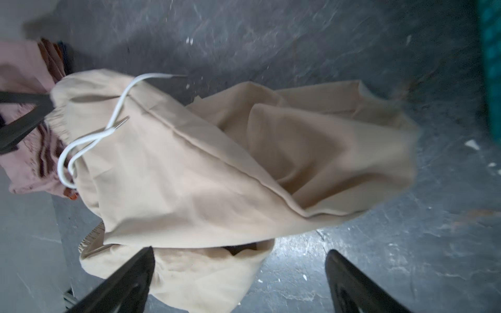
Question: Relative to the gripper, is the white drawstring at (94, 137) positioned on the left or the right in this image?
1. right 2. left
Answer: 2

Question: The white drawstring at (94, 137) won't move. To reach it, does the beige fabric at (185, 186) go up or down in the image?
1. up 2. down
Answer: 1

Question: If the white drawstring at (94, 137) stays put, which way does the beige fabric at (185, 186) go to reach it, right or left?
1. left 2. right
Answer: 1

